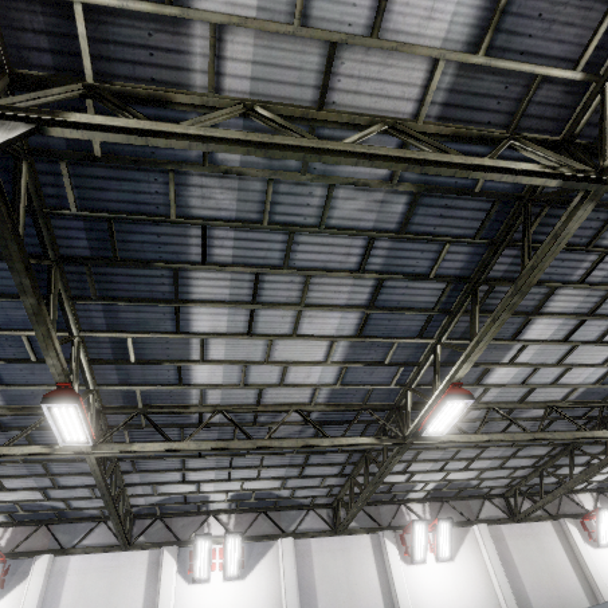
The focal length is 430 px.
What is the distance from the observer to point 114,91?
5.06m

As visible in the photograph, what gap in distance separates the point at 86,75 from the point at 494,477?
18.5 m

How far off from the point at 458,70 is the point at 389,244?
293cm

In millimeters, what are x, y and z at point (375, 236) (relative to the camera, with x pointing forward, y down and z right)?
(7361, -1167, 1211)

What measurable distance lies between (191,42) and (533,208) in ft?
19.7

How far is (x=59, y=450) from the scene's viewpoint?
31.0 ft

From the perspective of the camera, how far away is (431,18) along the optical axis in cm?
506

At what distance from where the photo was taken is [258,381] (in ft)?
33.9

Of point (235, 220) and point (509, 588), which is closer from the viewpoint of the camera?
point (235, 220)

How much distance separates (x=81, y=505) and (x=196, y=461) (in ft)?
16.2

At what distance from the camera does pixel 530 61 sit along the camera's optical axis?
557 centimetres

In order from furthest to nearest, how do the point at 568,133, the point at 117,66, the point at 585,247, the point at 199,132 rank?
1. the point at 585,247
2. the point at 568,133
3. the point at 117,66
4. the point at 199,132

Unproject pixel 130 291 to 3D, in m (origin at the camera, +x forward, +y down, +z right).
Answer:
(7.71, -0.23, -3.14)

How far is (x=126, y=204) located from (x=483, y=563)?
59.4 feet

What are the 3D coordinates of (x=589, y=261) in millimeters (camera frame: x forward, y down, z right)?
(8583, -869, 5646)

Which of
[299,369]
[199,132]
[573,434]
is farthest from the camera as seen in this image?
[573,434]

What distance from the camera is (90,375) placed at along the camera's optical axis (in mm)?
9087

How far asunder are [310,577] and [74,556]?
8.06 metres

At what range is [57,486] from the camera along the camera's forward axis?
13.2m

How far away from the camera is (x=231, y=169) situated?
20.0 feet

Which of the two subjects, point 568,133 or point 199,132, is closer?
point 199,132

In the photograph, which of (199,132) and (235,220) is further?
(235,220)

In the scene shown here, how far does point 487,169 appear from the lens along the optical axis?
17.5 ft
